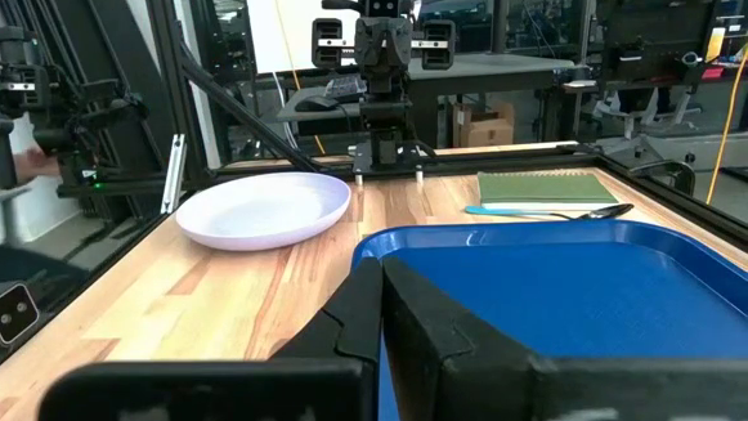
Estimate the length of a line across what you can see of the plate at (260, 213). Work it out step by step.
Physical size ≈ 22.9 cm
Opposite edges: (179, 224), (349, 200)
Size in pixels = √((349 - 179)² + (224 - 200)²) = 172 px
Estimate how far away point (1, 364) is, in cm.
36.6
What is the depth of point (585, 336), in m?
0.34
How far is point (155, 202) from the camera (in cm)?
79.5
